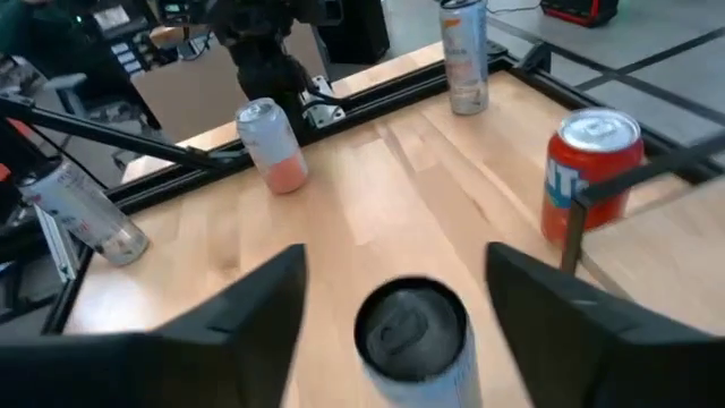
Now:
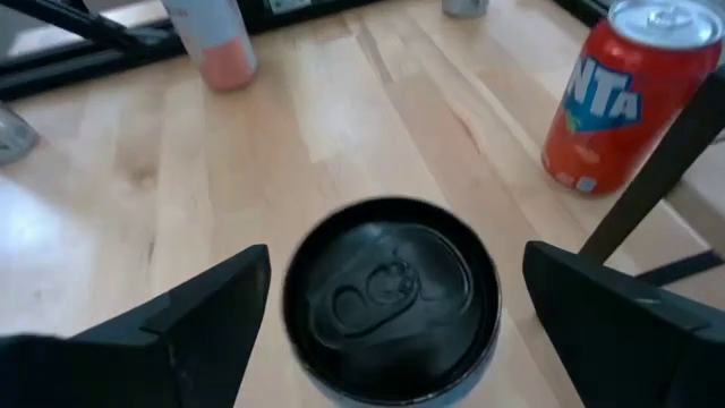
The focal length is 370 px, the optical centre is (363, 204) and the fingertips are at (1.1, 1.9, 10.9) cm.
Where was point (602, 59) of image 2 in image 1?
[559, 159]
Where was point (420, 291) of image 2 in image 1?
[428, 326]
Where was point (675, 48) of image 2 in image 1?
[607, 150]
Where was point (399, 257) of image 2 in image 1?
[415, 310]
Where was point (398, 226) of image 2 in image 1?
[416, 294]
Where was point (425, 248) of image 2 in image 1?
[431, 305]
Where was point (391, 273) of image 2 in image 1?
[412, 318]
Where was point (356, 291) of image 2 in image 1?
[393, 329]
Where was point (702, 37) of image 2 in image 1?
[626, 140]
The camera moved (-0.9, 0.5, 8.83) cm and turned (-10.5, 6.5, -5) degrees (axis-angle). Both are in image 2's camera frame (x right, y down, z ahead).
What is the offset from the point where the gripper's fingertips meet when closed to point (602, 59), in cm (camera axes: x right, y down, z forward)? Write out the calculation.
Same point in image 1: (559, 159)
Lens distortion: small
Without the rotation = (559, 159) rotated by (10.5, -6.5, 5) degrees = (520, 108)
Disparity in x = 520 − 602 = -82 px
Pixels from centre = 520 − 363 = 157 px
Depth = (focal length × move right − pixels from centre × move ahead) / disparity = (370 × (-0.9) − 157 × 8.83) / (-82) = (-333 − 1386.31) / (-82) = -1719.31 / (-82) = 21.0 cm
Right of the camera ≈ 13.8 cm
Down from the camera ≈ -8.3 cm
Offset = (right, down, depth) − fingertips = (13.8, -8.3, 21.0) − (1.1, 1.9, 10.9) = (12.7, -10.2, 10.1) cm
If I closed now, would that point be between the fingertips? no
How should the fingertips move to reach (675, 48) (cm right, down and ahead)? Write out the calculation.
Same point in image 1: (607, 150)
Lens distortion: small
Without the rotation = (607, 150) rotated by (10.5, -6.5, 5) degrees = (565, 104)
Disparity in x = 565 − 675 = -110 px
Pixels from centre = 565 − 363 = 202 px
Depth = (focal length × move right − pixels from centre × move ahead) / disparity = (370 × (-0.9) − 202 × 8.83) / (-110) = (-333 − 1783.66) / (-110) = -2116.66 / (-110) = 19.2 cm
Right of the camera ≈ 16.4 cm
Down from the camera ≈ -8.2 cm
Offset = (right, down, depth) − fingertips = (16.4, -8.2, 19.2) − (1.1, 1.9, 10.9) = (15.3, -10.1, 8.3) cm
If I closed now, would that point be between the fingertips? no
